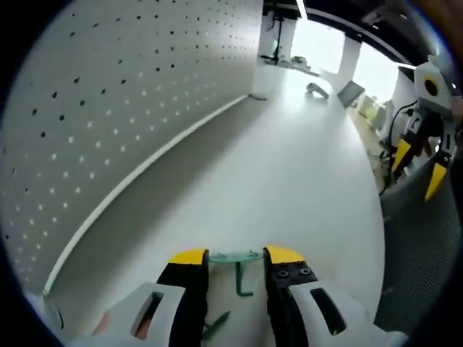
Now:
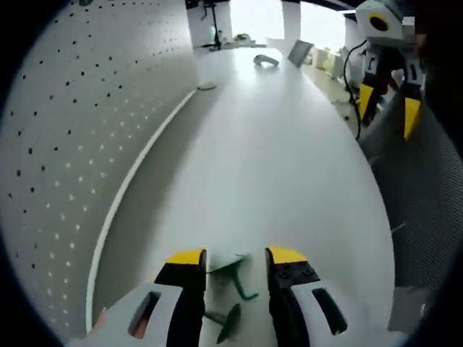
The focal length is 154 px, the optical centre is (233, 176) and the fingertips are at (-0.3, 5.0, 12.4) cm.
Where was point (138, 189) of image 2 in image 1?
[155, 174]
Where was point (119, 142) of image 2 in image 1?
[152, 122]
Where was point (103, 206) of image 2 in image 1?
[111, 179]
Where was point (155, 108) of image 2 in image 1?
[199, 101]
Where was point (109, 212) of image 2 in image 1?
[116, 187]
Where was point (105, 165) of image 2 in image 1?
[130, 140]
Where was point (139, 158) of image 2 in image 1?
[166, 145]
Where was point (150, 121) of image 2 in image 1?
[190, 112]
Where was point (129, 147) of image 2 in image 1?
[160, 130]
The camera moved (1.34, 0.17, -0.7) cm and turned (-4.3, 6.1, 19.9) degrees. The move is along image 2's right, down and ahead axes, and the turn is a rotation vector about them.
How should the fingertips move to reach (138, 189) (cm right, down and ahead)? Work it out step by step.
Match in image 1: (155, 174)
Lens distortion: too large to triangulate
Estimated depth ~ 19.0 cm
Right of the camera ~ -13.7 cm
Down from the camera ~ 1.8 cm
Offset = (right, down, depth) - fingertips = (-13.7, 1.8, 19.0) - (-0.3, 5.0, 12.4) = (-13.4, -3.2, 6.6) cm
Between the fingers? no
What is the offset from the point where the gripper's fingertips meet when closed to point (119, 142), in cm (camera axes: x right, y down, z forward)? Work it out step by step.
Match in image 1: (152, 122)
Lens distortion: too large to triangulate
Estimated depth ~ 17.4 cm
Right of the camera ~ -16.5 cm
Down from the camera ~ -4.9 cm
Offset = (right, down, depth) - fingertips = (-16.5, -4.9, 17.4) - (-0.3, 5.0, 12.4) = (-16.2, -9.9, 5.0) cm
Between the fingers? no
